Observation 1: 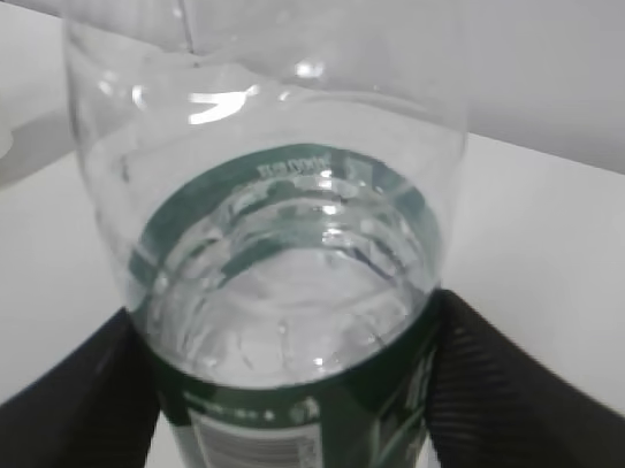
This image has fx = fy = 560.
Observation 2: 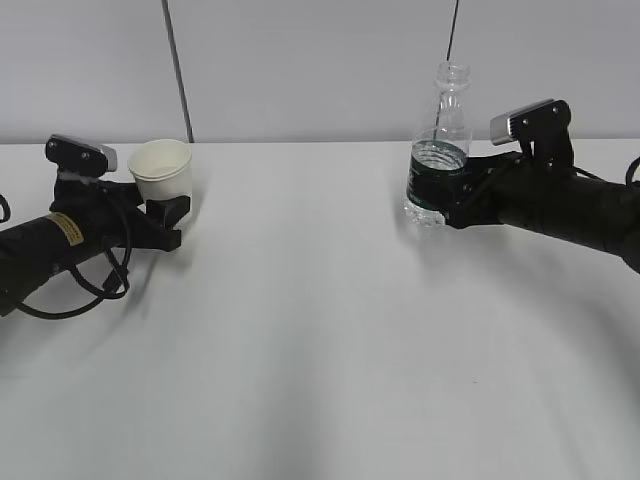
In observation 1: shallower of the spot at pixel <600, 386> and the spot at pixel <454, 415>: the spot at pixel <454, 415>
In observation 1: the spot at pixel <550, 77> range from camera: 362 millimetres
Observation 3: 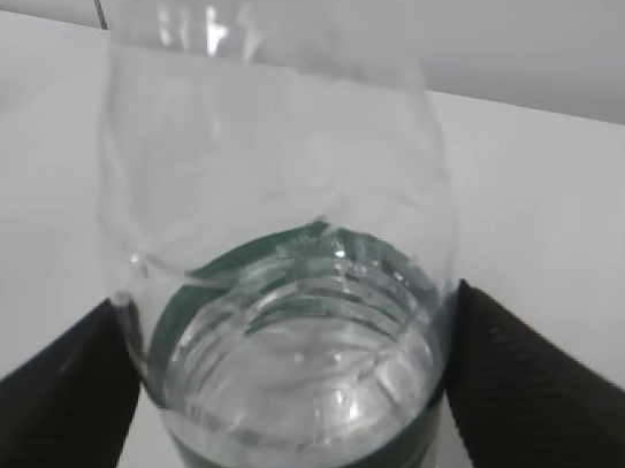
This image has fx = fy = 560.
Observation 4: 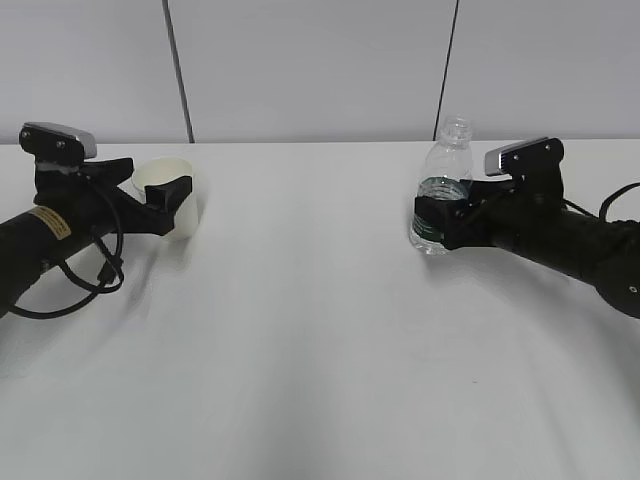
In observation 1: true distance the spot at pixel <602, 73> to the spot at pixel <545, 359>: 192 millimetres
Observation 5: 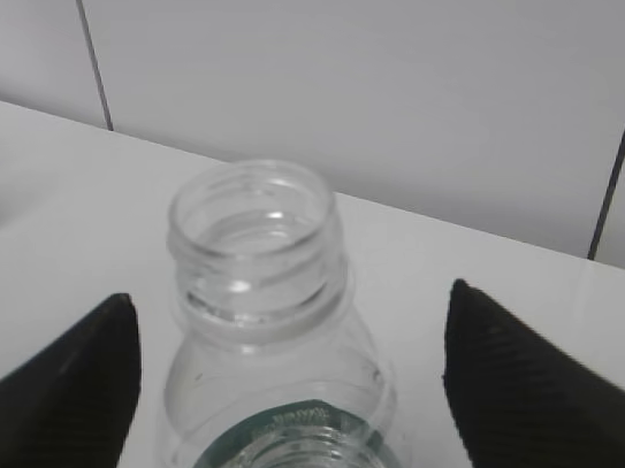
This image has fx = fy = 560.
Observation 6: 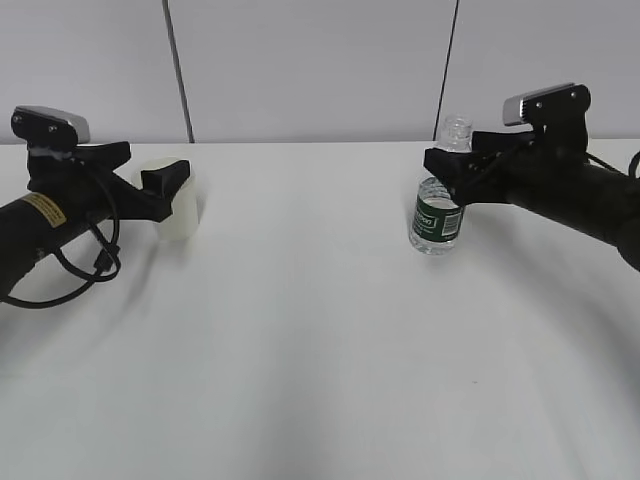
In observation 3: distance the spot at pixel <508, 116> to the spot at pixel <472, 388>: 250 millimetres
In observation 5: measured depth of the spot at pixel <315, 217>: 397 millimetres
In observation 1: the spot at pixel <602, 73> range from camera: 343 millimetres
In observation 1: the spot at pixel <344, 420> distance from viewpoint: 91 millimetres
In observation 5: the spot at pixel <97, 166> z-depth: 470 millimetres
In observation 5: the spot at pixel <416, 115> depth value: 390 millimetres
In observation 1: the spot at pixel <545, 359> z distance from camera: 251 millimetres
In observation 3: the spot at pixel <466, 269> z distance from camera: 236 millimetres
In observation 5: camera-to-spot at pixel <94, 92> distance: 539 millimetres
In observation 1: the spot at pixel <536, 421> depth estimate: 74 millimetres
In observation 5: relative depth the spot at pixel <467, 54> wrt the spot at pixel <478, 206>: -58 millimetres
